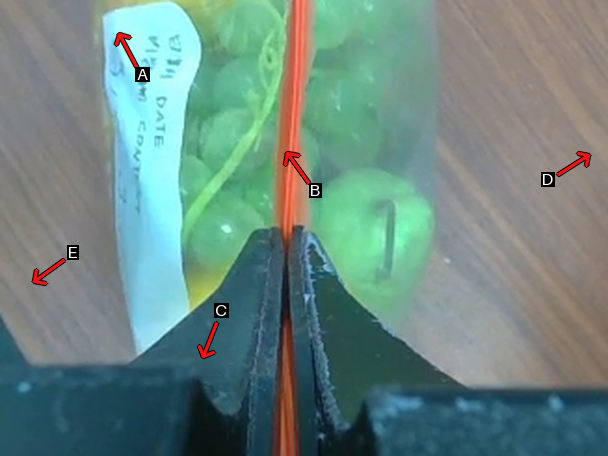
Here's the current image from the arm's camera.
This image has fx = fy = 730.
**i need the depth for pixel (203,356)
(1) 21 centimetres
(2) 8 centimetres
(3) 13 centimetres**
2

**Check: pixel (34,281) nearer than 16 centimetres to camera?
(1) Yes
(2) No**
2

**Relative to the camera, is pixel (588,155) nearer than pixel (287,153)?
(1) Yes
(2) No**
2

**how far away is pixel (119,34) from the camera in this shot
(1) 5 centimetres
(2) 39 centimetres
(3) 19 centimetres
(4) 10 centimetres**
3

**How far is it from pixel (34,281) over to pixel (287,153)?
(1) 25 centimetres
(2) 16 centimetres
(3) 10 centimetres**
1

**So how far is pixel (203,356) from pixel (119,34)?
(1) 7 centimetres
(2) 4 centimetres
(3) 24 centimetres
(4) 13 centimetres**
4

